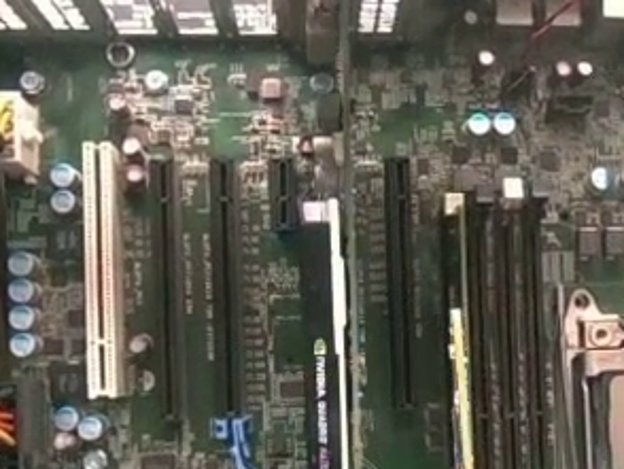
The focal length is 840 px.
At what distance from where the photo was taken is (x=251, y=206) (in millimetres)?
309

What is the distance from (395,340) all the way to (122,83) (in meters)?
0.13

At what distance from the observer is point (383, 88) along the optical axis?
31.5 cm

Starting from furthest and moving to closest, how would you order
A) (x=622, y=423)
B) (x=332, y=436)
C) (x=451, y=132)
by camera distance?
(x=451, y=132)
(x=622, y=423)
(x=332, y=436)

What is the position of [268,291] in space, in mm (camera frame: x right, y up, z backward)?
(-15, -21, -304)

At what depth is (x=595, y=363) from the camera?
0.29 metres

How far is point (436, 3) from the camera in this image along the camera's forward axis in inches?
12.31

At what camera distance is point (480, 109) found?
1.028 feet

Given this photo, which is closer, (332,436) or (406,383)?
(332,436)

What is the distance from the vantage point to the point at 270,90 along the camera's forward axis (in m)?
0.31

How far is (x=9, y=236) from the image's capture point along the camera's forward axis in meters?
0.31

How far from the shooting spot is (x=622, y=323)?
0.974 ft

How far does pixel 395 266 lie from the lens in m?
0.30

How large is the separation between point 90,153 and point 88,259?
0.04 m

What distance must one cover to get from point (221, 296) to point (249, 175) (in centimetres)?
4.5

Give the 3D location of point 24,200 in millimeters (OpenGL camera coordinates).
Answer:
(-98, 11, -308)

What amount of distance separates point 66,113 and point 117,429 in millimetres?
112

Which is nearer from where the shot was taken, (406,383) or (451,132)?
(406,383)

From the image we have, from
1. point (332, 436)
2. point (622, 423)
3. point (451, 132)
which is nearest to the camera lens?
point (332, 436)

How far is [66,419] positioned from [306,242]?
11.4 cm

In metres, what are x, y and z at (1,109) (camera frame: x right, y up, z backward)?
(-0.096, 0.038, -0.285)

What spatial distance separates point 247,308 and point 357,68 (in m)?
0.10

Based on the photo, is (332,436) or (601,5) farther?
(601,5)
